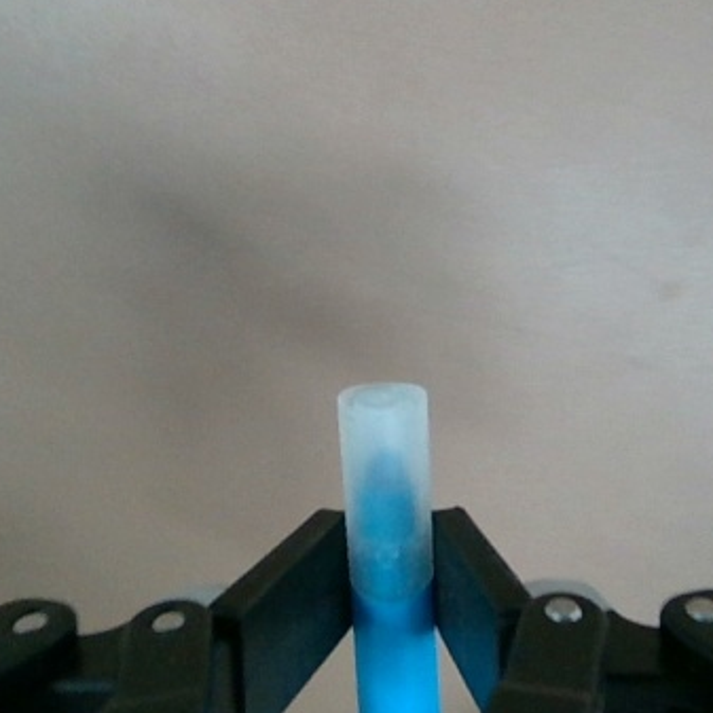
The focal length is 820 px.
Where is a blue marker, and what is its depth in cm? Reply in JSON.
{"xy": [386, 436], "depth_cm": 13.9}
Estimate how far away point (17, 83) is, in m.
0.348
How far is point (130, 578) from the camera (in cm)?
35.5
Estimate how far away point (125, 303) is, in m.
0.351
